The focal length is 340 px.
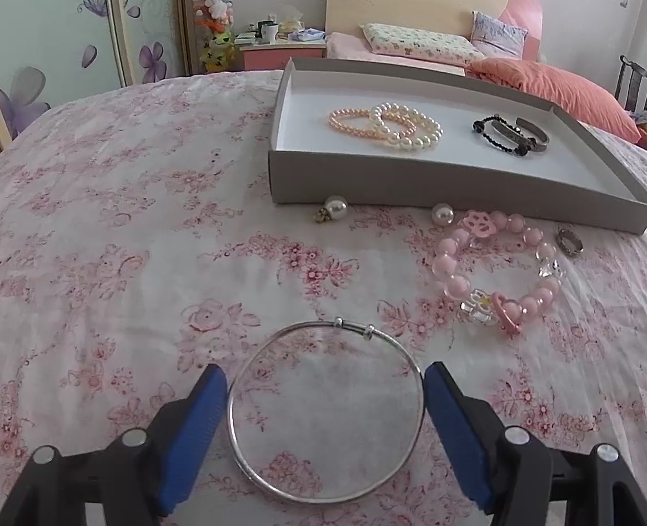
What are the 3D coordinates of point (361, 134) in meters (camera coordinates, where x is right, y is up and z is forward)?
(0.029, 0.100, 0.250)

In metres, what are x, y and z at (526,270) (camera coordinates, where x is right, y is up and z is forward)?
(0.115, -0.003, 0.170)

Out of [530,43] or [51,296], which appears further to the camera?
[530,43]

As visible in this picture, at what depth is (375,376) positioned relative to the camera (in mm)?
128

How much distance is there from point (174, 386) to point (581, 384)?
0.19 m

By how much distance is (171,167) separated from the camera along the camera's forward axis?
8.67 inches

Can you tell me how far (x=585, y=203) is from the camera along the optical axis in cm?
18.6

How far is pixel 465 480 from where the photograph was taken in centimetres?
6.1

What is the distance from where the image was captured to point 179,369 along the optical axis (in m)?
0.12

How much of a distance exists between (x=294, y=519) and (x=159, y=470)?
57mm

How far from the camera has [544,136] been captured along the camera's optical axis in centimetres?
29.0

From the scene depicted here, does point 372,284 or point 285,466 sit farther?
point 372,284

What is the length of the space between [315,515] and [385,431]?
0.04 m

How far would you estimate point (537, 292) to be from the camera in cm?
15.0

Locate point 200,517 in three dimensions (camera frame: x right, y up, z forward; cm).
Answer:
(-4.3, -8.6, 8.7)

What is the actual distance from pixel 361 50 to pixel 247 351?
179.2 centimetres

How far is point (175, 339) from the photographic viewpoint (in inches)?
5.26

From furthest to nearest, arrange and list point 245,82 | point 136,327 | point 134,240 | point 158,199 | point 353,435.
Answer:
point 245,82 > point 158,199 > point 134,240 > point 136,327 > point 353,435

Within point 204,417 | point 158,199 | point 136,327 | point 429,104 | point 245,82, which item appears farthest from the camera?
point 245,82

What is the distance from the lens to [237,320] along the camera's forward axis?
0.14 meters

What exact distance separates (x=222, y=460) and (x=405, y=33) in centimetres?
204.4

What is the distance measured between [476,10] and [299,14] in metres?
1.12

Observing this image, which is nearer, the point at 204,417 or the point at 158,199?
the point at 204,417
